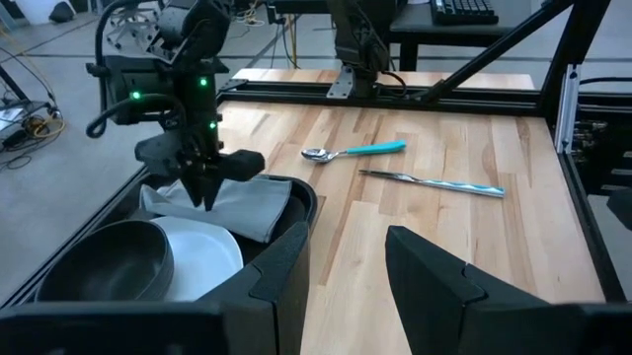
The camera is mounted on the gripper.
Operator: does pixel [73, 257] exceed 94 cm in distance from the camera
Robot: nope
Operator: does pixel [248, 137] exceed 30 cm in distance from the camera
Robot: yep
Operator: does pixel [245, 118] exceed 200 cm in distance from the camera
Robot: nope
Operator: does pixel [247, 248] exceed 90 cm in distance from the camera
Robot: nope
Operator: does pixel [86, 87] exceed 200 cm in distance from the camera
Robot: yep
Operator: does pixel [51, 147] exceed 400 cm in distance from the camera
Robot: nope
